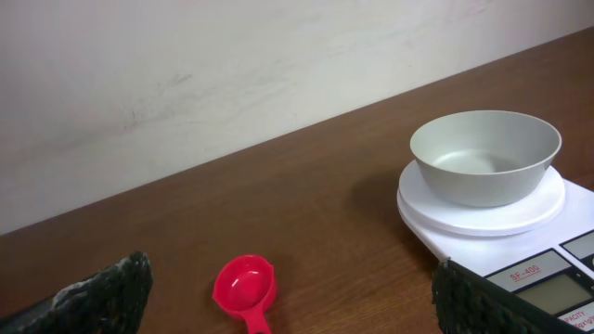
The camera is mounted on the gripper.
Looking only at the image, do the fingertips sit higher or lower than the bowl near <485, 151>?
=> lower
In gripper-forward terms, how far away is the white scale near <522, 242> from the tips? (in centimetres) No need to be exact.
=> approx. 12 cm
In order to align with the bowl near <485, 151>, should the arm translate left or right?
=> right
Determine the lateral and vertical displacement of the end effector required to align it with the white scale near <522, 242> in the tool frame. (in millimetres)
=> 185 mm to the right / 90 mm down
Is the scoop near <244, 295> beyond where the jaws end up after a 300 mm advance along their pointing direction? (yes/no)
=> no
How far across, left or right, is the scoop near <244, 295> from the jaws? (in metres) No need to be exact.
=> 0.05 m to the left
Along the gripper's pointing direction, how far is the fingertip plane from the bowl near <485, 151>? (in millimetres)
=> approx. 227 mm
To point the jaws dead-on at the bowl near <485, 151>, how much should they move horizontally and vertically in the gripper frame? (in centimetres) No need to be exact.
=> 20 cm to the right / 5 cm down
